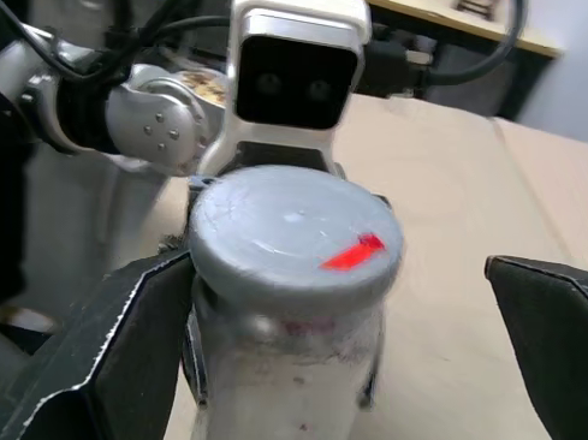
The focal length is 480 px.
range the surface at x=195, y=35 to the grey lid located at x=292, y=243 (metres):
0.204
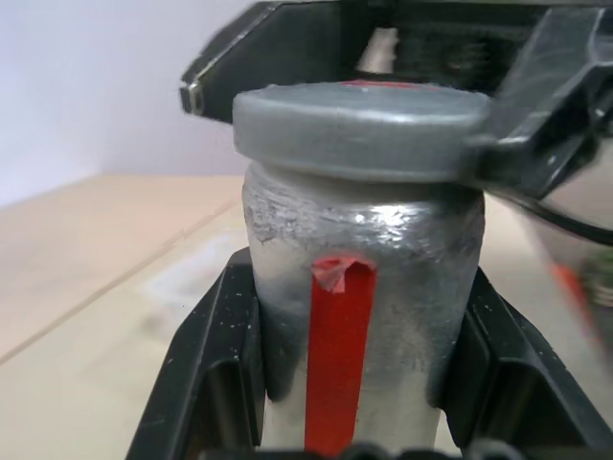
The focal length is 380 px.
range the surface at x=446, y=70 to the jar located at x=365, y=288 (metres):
0.064
